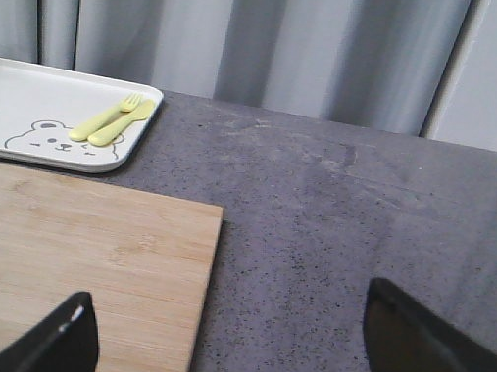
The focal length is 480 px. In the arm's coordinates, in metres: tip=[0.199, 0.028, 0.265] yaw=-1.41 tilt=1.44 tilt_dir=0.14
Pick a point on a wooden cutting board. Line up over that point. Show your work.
Wooden cutting board: pixel (11, 239)
Spot straight below the gripper: below the image
Error right in the image ≈ -0.145 m
Error up in the image ≈ 0.208 m
Image right, in the arm's axes = (cos(yaw), sin(yaw)) = (cos(-1.41), sin(-1.41)) = (0.160, -0.987)
Image up, in the arm's axes = (-sin(yaw), cos(yaw)) = (0.987, 0.160)
Move = error right × image right + error up × image up = -0.145 × (0.160, -0.987) + 0.208 × (0.987, 0.160) = (0.182, 0.176) m
New position = tip + move = (0.199, 0.028) + (0.182, 0.176) = (0.381, 0.204) m
Length of the move = √(0.182² + 0.176²) = 0.253 m
Lined up already (within 0.02 m)? 0.253 ≥ 0.02, so no
